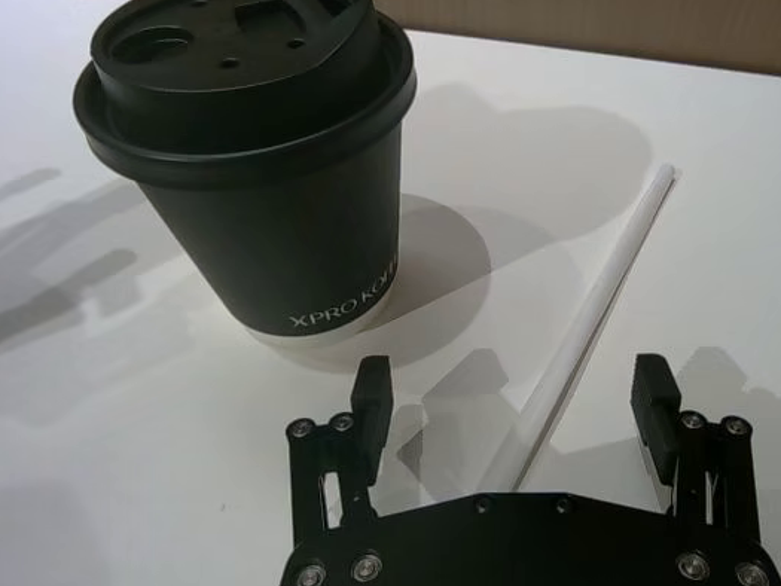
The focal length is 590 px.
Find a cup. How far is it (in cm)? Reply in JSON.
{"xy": [243, 91], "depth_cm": 13.2}
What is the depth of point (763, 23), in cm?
32.8
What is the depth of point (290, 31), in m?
0.154
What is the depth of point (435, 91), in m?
0.334
